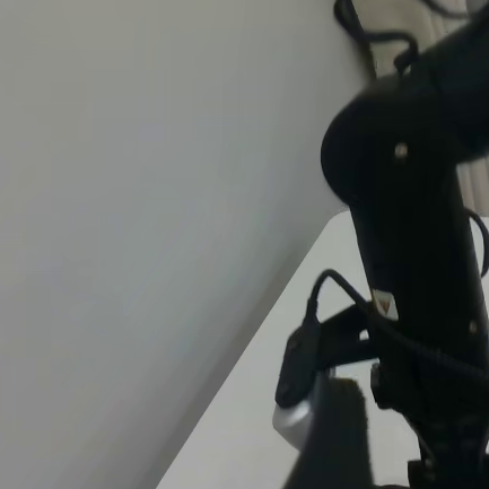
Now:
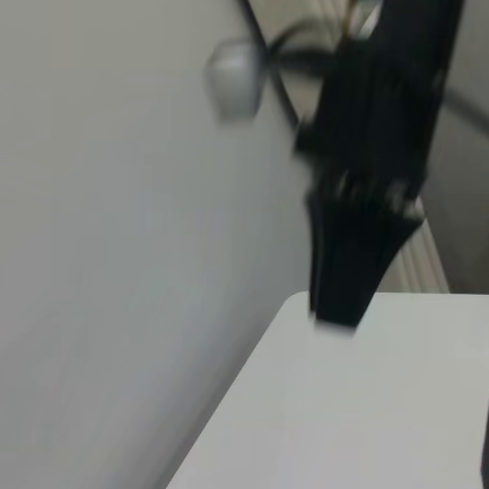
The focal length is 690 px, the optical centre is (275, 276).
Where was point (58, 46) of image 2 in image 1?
out of view
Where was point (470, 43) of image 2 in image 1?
out of view
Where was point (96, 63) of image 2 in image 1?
out of view
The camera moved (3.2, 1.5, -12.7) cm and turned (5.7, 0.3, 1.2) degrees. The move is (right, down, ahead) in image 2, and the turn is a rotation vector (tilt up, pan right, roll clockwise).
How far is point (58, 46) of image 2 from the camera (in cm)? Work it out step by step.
Match in image 1: out of view, so can't triangulate
Depth ≈ 76.9 cm
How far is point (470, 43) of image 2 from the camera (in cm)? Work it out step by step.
Match in image 1: out of view, so can't triangulate
Depth ≈ 124.2 cm
